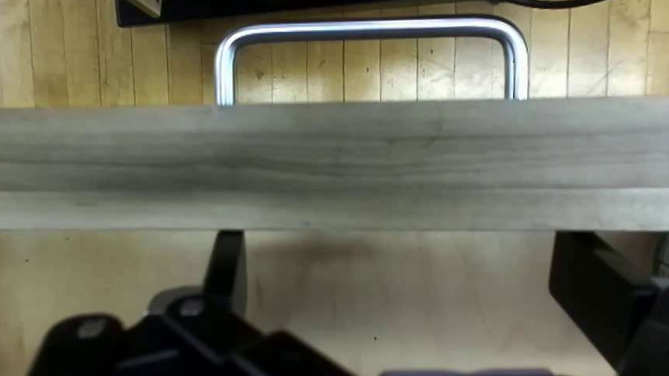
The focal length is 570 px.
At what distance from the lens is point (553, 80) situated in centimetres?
91.6

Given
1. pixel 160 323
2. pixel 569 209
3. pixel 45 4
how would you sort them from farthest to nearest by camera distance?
pixel 45 4 → pixel 569 209 → pixel 160 323

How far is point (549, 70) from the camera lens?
91.4 centimetres

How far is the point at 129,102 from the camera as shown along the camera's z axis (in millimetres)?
921

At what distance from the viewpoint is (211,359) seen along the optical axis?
0.10 m

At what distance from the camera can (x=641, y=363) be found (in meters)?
0.09

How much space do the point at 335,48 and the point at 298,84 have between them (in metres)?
0.08

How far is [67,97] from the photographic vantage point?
36.25 inches

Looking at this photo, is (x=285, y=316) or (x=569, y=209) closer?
(x=569, y=209)

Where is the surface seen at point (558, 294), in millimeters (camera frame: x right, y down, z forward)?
(61, 29, 162)

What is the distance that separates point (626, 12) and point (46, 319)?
0.92 metres

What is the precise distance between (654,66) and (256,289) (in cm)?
87.0

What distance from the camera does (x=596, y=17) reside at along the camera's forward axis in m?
0.91

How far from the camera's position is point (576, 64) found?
913 mm

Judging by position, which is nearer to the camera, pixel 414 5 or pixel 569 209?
pixel 569 209

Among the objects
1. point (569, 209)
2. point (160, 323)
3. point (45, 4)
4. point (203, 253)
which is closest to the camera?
point (160, 323)

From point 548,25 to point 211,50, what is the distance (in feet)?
1.72

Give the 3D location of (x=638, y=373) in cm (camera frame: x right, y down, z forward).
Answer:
(4.6, 2.8, 9.2)

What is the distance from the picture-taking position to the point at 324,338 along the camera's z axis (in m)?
0.25

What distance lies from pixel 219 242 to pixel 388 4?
2.681ft

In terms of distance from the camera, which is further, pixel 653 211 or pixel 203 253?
pixel 203 253

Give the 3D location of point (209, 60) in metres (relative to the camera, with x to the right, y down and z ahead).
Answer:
(-0.202, -0.206, 0.915)

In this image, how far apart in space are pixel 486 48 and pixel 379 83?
0.17 metres
